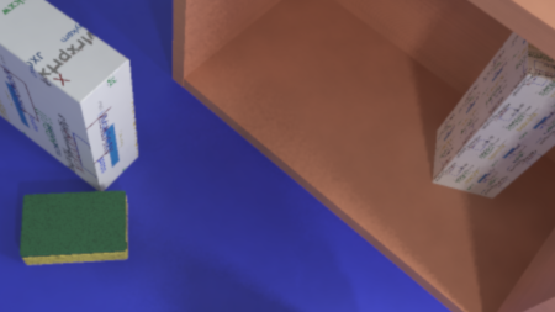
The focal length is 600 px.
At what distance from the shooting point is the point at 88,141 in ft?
1.682

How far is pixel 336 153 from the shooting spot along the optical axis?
0.651m

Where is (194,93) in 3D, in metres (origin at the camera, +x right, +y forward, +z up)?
(-0.094, 0.672, 0.070)

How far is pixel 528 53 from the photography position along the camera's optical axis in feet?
1.630

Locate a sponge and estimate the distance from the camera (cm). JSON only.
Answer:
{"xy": [74, 227], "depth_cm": 55.2}

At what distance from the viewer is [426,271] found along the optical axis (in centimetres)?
60.1

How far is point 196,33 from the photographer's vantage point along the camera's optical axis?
2.037ft

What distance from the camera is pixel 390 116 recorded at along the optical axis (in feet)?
2.250

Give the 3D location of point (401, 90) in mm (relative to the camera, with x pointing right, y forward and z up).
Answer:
(143, 706, 75)

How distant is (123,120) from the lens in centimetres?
54.6

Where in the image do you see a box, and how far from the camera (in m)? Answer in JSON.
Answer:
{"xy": [28, 61], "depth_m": 0.471}

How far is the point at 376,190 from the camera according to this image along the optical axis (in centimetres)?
63.7

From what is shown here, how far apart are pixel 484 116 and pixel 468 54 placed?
14.4cm

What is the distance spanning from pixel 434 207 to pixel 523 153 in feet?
0.352
